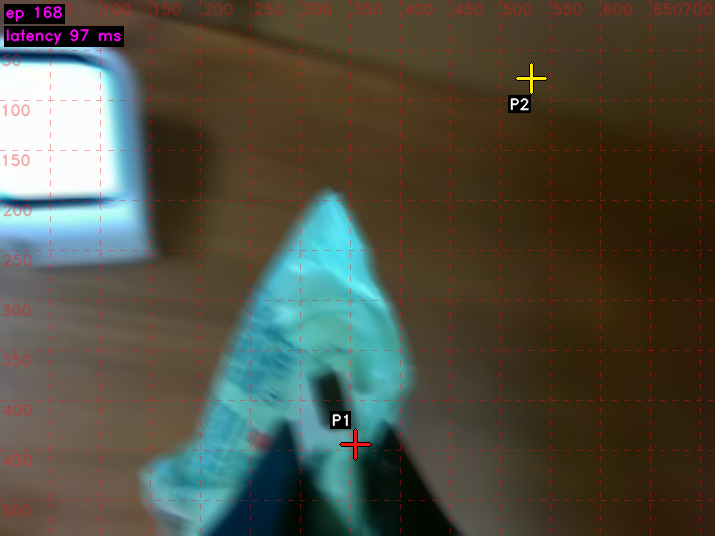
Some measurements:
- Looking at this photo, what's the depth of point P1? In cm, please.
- 8.0 centimetres, roughly.
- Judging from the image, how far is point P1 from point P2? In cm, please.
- Best guess: 40.3 centimetres.
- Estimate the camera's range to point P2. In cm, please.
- It's about 40.6 centimetres away.
